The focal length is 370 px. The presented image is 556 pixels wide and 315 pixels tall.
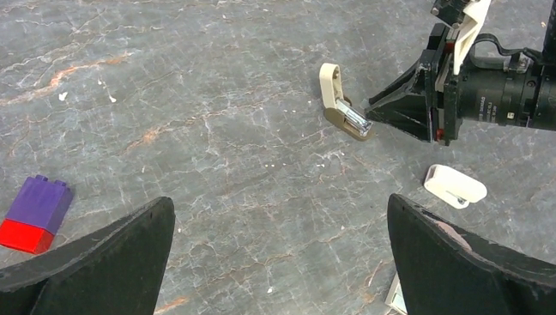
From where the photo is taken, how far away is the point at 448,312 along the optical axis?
3.70 inches

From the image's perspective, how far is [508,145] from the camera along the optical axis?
0.53 meters

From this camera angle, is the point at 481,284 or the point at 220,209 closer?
the point at 481,284

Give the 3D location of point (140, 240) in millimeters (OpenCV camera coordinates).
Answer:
(-42, 25, 113)

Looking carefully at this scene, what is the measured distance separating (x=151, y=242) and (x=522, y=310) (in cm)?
10.4

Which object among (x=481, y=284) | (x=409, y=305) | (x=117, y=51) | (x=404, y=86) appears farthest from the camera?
(x=117, y=51)

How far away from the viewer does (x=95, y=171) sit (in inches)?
14.29

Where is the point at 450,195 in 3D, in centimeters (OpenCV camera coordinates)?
(21.2, 4.6, 44.9)

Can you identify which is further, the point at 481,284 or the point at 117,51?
the point at 117,51

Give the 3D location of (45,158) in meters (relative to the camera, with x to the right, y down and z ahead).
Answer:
(-0.222, 0.001, 0.355)

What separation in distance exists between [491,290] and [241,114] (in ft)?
1.22

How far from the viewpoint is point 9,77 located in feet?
1.23

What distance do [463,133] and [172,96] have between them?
0.39 meters

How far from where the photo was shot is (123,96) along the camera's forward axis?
0.40 m

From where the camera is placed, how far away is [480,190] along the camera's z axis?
0.43 m

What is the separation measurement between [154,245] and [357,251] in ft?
1.03

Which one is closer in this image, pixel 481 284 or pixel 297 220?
pixel 481 284

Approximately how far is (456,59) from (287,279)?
0.832 feet

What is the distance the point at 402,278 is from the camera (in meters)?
0.13

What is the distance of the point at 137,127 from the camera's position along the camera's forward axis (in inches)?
15.37

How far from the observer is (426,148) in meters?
0.48

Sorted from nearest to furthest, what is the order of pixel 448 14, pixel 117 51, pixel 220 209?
pixel 448 14
pixel 220 209
pixel 117 51

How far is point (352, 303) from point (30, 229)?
30.4 cm
